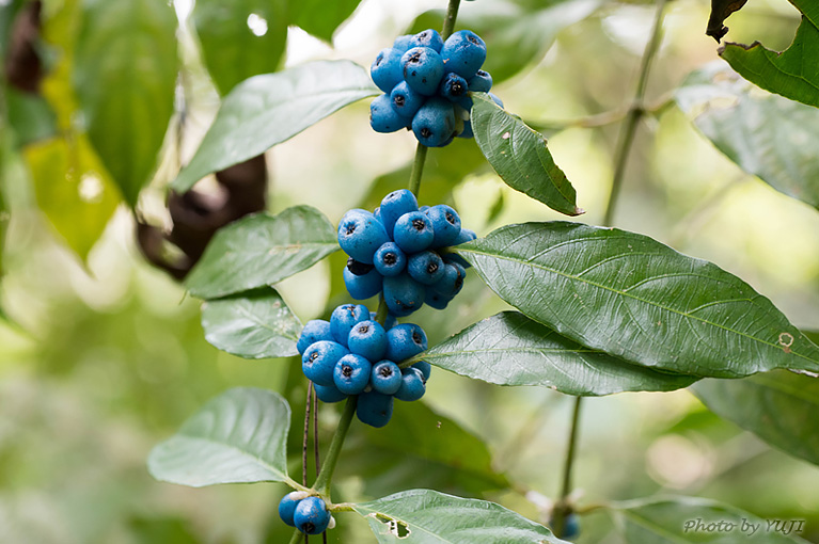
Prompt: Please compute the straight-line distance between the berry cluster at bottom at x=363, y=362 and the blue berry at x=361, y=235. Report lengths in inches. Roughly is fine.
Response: 1 in

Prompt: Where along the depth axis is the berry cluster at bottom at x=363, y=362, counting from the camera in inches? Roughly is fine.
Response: 7 in

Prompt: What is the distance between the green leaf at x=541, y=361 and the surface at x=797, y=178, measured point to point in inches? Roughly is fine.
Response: 4 in

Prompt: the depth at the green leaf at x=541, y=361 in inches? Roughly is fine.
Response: 6 in

